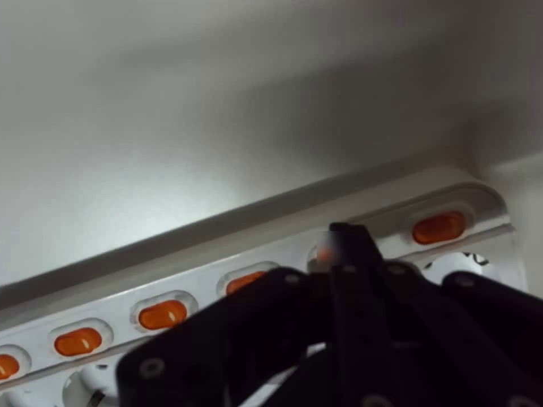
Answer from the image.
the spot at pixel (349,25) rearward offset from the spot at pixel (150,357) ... 9 cm
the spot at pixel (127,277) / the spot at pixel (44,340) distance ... 4 cm
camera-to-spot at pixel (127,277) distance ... 20 cm
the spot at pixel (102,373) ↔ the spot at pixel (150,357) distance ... 14 cm
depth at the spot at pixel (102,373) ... 21 cm
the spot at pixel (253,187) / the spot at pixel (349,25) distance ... 8 cm
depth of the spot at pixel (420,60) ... 18 cm
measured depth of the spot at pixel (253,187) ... 20 cm
